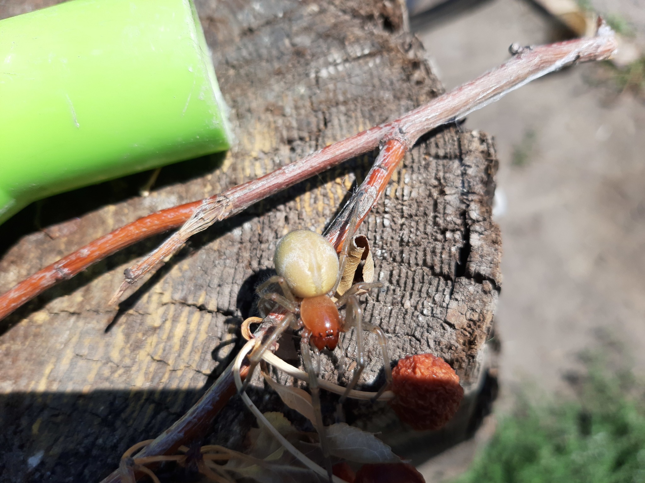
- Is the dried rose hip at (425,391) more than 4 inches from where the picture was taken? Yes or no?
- No
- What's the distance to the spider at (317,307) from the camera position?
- 7.1 centimetres, roughly.
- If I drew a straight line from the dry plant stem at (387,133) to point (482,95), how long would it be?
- I'd say 1.5 centimetres.
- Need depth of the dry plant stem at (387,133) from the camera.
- It's roughly 7.0 centimetres from the lens.
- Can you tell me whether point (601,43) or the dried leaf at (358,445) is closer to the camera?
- The dried leaf at (358,445) is the nearer one.
